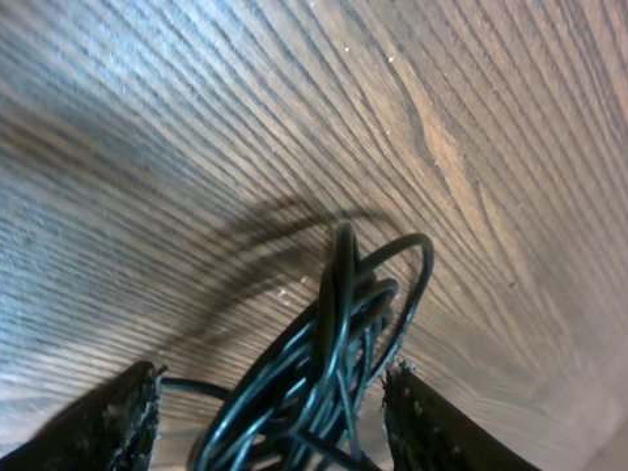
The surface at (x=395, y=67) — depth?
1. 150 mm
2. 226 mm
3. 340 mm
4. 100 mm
1
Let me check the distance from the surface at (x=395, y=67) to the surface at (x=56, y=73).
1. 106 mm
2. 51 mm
1
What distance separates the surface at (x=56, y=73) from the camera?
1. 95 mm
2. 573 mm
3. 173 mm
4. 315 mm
1
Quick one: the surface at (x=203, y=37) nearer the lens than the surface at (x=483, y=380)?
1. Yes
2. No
1
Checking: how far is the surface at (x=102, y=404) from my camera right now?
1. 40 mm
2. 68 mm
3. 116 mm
2
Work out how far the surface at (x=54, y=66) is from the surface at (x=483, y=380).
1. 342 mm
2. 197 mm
1
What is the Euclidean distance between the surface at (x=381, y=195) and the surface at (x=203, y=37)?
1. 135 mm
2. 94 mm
2
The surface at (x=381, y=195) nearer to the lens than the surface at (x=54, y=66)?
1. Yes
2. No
2
